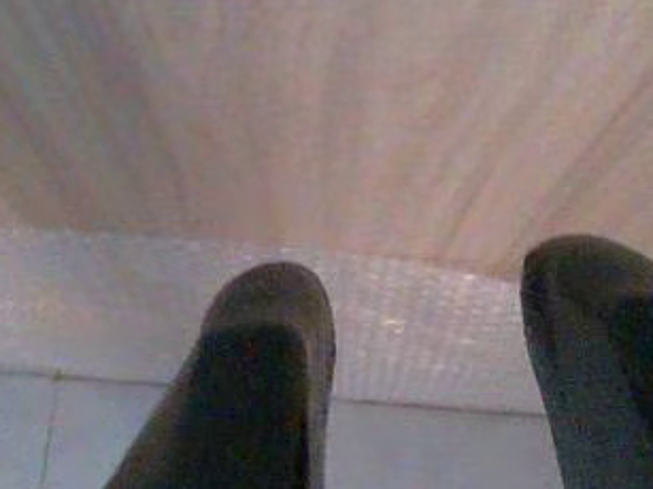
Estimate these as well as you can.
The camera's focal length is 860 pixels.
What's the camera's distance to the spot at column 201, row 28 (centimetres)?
It's roughly 17.6 centimetres from the lens.

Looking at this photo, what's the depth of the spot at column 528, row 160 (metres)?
The depth is 0.222 metres.

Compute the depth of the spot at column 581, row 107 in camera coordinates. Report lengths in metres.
Looks like 0.194 metres.

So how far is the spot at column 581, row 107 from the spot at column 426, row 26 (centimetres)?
Roughly 4.8 centimetres in a straight line.

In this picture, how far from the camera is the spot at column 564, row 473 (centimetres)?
About 9.2 centimetres from the camera.

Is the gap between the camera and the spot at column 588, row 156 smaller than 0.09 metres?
nope

